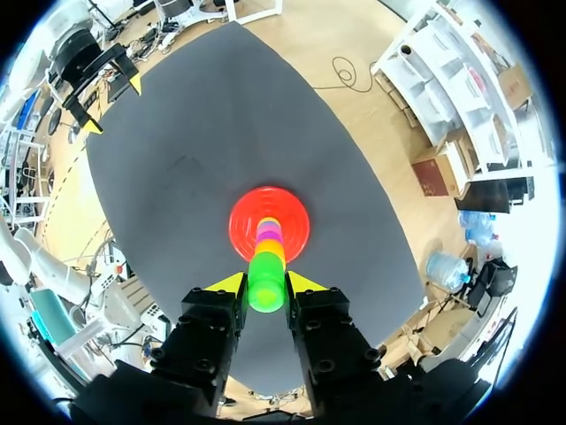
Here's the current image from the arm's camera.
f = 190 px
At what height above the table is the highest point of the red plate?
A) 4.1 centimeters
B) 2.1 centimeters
B
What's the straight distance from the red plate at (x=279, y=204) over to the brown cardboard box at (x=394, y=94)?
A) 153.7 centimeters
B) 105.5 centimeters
A
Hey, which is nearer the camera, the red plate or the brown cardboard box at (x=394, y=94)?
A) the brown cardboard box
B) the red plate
B
